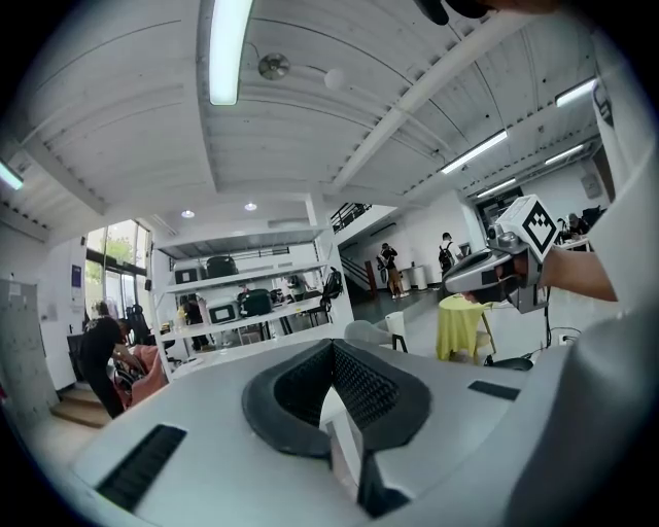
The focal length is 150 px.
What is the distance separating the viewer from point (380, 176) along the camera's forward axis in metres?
2.715

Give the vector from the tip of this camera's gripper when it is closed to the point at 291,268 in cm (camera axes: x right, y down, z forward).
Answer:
(-39.8, 1.6, 144.3)

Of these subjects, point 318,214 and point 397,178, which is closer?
point 318,214

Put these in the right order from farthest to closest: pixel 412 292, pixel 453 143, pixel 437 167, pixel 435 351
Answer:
1. pixel 412 292
2. pixel 437 167
3. pixel 453 143
4. pixel 435 351

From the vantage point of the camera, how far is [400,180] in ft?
9.635

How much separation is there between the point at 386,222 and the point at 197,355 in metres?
5.677

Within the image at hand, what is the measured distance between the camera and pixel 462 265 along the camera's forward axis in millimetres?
218

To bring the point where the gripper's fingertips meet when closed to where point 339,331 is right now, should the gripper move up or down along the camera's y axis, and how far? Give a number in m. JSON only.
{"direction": "down", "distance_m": 0.783}

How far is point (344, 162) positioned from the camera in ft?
7.118

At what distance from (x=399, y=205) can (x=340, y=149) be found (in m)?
2.281

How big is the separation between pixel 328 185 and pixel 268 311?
2.255 m

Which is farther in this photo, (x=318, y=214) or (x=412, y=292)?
(x=412, y=292)

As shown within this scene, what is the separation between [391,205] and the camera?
3467 mm

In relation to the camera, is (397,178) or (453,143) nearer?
(453,143)

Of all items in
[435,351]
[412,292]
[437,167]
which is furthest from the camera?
[412,292]

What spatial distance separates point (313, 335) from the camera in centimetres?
179.2

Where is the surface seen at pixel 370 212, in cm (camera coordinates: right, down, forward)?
(122.6, -150.2, 457.5)

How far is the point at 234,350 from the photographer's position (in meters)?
1.508

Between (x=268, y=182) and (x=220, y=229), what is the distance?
426.1cm

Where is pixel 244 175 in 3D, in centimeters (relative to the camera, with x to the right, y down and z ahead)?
(-123.4, -124.1, 190.9)

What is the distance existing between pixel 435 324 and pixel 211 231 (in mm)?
7100

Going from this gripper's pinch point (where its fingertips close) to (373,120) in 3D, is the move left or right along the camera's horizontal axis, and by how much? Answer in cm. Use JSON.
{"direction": "right", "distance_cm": 51.4}

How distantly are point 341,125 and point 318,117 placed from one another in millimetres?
300

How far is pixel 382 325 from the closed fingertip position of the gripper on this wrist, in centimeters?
280.8

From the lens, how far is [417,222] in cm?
439.3

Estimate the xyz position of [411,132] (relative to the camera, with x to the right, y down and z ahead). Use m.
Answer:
(1.134, -1.811, 1.654)

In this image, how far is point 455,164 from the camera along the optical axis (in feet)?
5.899
